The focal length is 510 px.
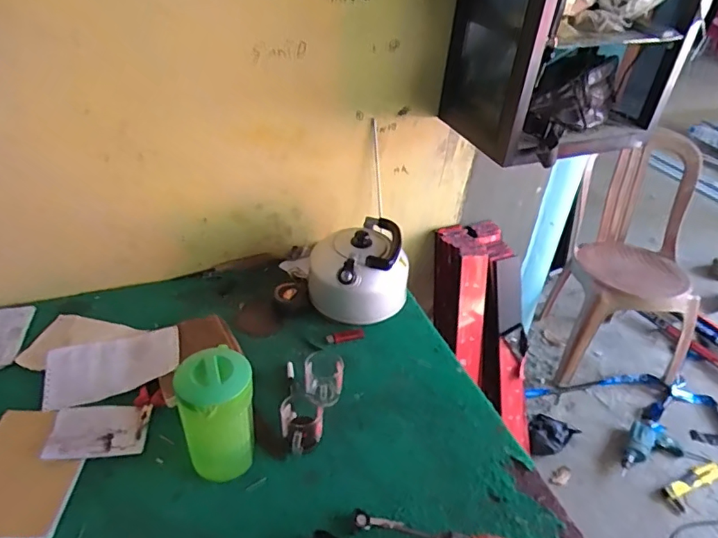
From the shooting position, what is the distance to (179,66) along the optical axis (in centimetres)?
108.7

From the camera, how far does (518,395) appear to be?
58.49 inches

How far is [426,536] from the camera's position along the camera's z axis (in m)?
0.72

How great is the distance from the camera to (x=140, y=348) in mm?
975

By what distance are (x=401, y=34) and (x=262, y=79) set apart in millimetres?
309

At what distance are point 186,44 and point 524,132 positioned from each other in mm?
720

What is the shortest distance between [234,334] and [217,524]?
366 mm

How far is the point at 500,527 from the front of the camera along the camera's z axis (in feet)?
2.54

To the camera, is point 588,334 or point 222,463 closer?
point 222,463

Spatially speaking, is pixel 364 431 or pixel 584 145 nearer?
pixel 364 431

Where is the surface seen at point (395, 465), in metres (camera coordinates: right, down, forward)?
(0.060, 0.325, 0.840)

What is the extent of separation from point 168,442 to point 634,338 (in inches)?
76.24

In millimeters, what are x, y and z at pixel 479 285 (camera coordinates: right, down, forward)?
(326, 46, 1381)

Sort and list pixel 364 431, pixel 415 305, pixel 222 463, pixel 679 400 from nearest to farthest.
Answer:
pixel 222 463 < pixel 364 431 < pixel 415 305 < pixel 679 400

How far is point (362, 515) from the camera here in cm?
76.1

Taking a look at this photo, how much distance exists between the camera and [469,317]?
1406 mm

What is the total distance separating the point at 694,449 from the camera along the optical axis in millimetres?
1685

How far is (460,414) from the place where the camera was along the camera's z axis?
933mm

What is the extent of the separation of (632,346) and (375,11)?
1718 mm

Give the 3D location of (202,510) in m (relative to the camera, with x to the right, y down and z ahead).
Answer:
(-0.232, 0.358, 0.753)

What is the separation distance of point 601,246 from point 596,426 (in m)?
0.66

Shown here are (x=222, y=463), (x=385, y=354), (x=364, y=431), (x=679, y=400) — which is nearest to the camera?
(x=222, y=463)

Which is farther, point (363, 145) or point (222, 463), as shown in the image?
point (363, 145)
